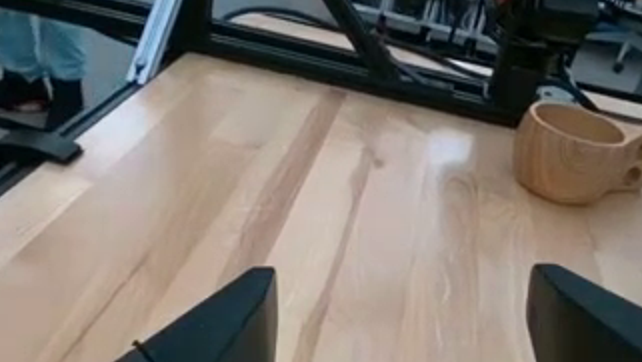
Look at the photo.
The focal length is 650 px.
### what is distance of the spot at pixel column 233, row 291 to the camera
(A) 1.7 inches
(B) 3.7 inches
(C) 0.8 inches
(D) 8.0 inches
(B) 3.7 inches

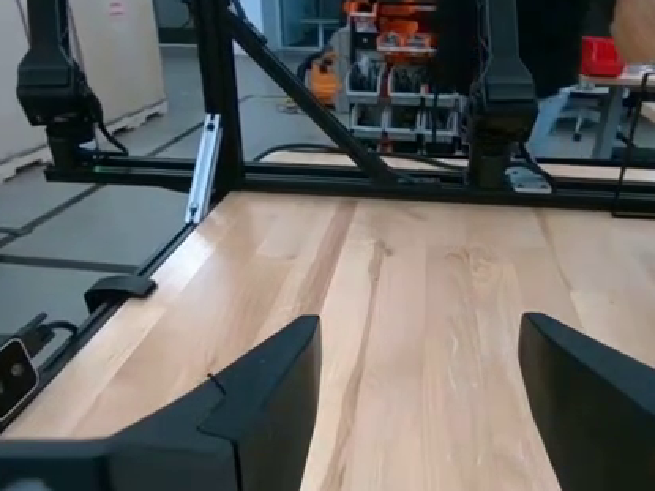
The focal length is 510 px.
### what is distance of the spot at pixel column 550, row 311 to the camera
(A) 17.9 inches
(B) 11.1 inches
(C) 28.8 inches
(A) 17.9 inches

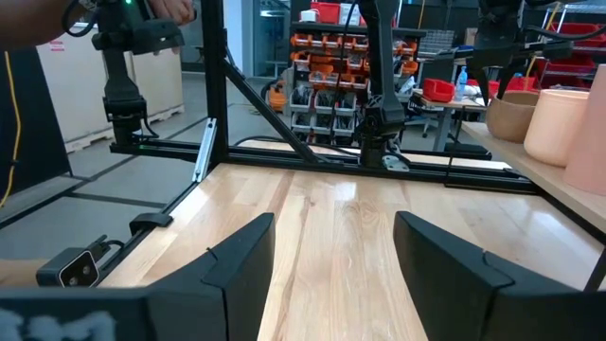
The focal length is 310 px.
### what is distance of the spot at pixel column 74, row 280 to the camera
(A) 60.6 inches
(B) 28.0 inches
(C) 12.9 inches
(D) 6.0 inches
(C) 12.9 inches

